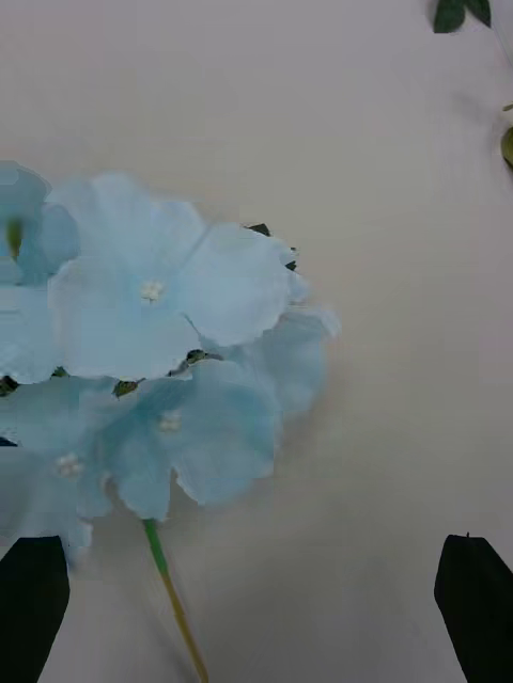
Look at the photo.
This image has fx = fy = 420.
how far is the spot at pixel 74,54 from the bloom located at 160,352 in real life

~0.228 m

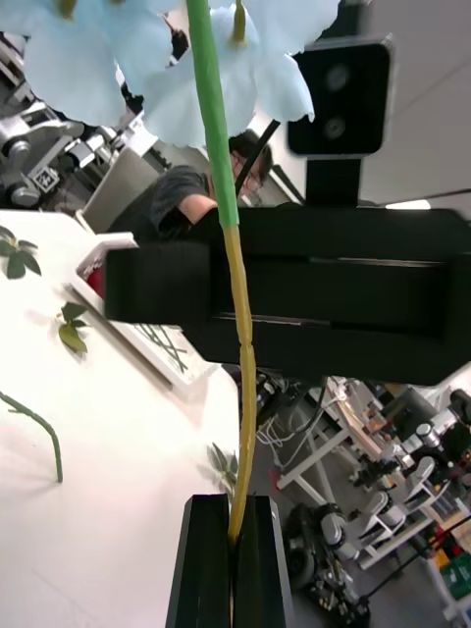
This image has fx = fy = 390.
how far is the spot at pixel 335,115 from the spot at pixel 184,376 in real life

~0.767 m

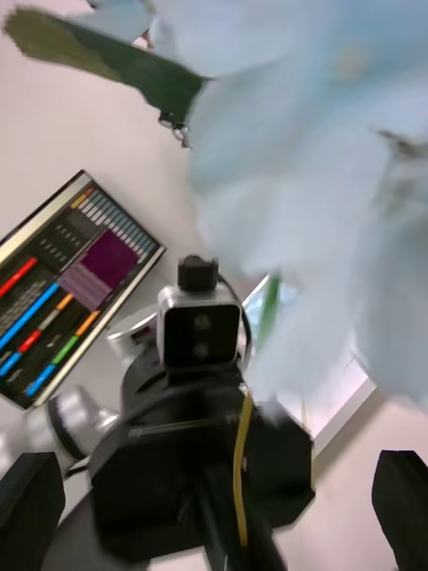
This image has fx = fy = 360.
how far is the spot at pixel 73,93 from the spot at pixel 24,240 in real life

~0.854 m

